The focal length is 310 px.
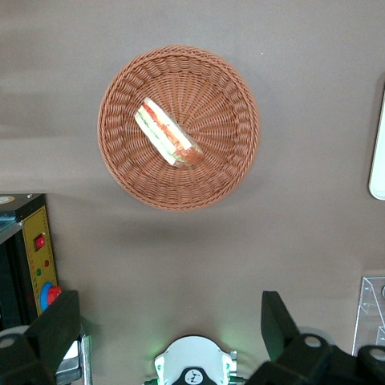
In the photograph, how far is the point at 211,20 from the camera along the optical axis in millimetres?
567

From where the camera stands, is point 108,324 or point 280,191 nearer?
point 280,191

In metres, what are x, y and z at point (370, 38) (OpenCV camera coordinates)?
(0.332, -0.287, 0.574)

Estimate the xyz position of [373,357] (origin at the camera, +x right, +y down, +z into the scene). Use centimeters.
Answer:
(5.5, 5.0, 9.2)

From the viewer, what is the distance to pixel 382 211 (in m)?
0.664

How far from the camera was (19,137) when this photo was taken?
620mm

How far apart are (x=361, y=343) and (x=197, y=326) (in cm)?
40.8

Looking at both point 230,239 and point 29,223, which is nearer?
point 29,223

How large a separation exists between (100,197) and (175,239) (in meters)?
0.181

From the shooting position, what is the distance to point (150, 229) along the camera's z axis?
673 mm

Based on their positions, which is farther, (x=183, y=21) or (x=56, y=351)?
(x=183, y=21)

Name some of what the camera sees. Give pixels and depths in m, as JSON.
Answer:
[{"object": "basket", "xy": [222, 171], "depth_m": 0.614}, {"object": "sandwich", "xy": [168, 133], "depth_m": 0.523}]

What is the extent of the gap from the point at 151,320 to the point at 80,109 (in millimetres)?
496

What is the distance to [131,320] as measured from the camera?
2.403 ft

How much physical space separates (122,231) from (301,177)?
39.6 cm

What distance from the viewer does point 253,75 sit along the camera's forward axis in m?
0.591

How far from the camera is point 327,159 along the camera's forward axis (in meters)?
0.634

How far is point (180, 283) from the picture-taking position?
70.7 centimetres
